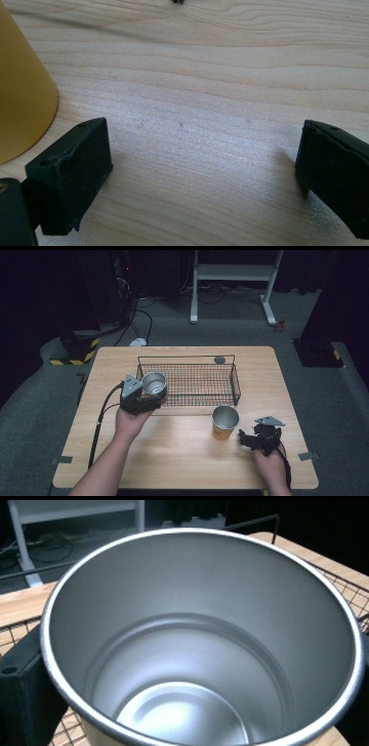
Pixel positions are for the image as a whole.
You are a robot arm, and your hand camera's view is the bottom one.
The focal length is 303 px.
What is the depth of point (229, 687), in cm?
11.7
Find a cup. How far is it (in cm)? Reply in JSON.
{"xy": [201, 657], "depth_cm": 11.9}
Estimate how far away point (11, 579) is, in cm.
160.0
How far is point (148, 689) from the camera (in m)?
0.122
